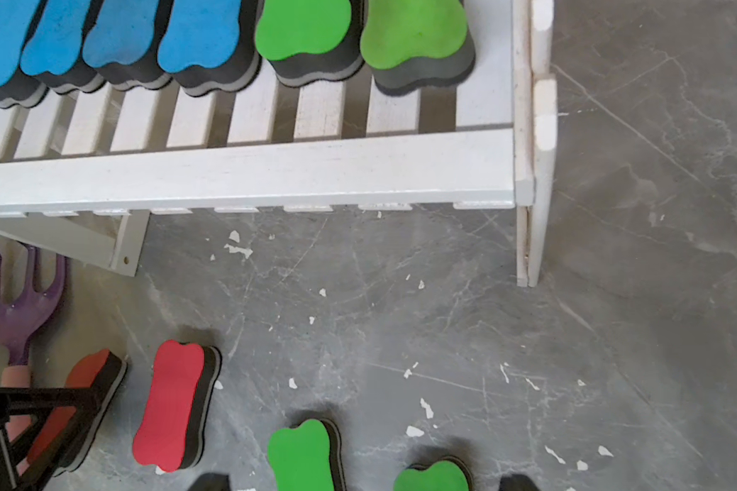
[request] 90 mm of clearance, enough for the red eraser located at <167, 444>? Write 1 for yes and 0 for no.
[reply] 1
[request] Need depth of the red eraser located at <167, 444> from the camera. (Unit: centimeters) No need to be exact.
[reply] 29 cm
